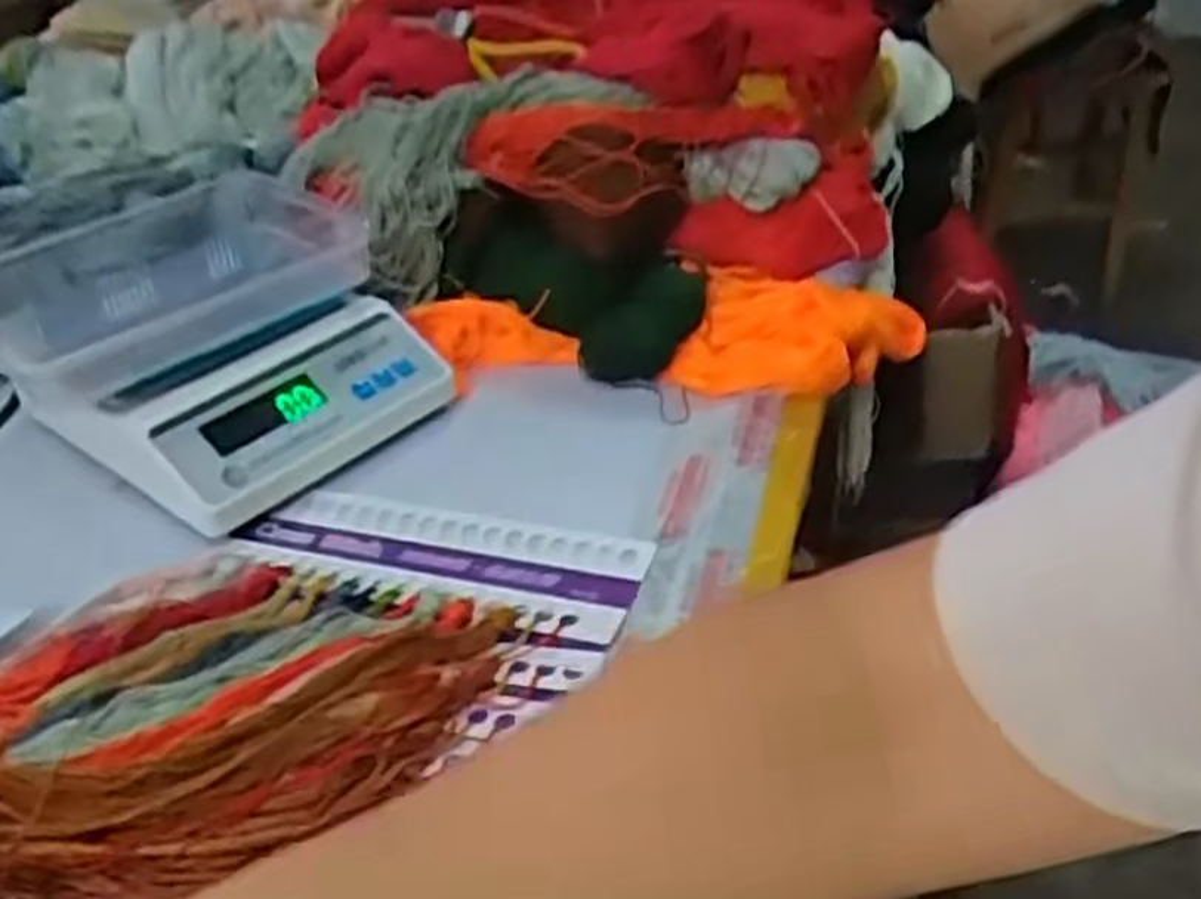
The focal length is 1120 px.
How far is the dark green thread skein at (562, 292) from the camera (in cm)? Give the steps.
Edges: (442, 284), (706, 284)
True size ~ 18.4 cm
Size in pixels = 706 - 442 = 264 px
Distance = focal length * true size / size in pixels = 1120 * 18.4 / 264 = 78.1 cm
